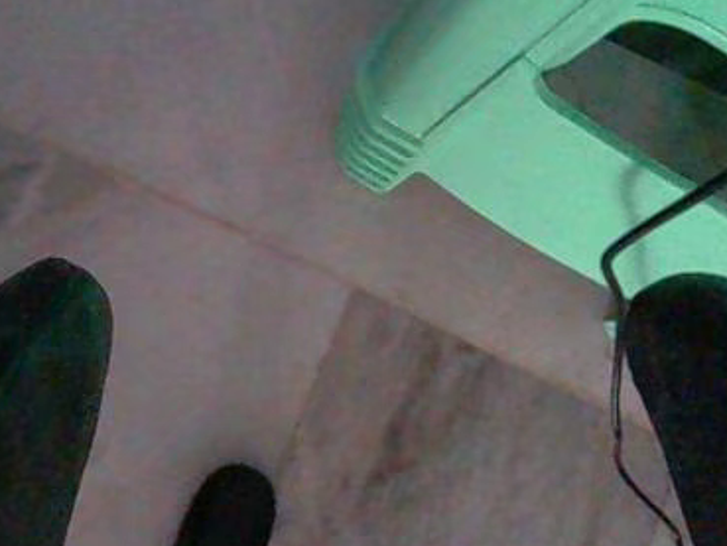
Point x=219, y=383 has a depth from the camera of 25.8 inches.
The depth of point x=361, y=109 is 20.7 inches.
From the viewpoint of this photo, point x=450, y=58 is 15.7 inches away.
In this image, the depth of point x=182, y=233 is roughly 26.0 inches.
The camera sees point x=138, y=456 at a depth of 25.3 inches.
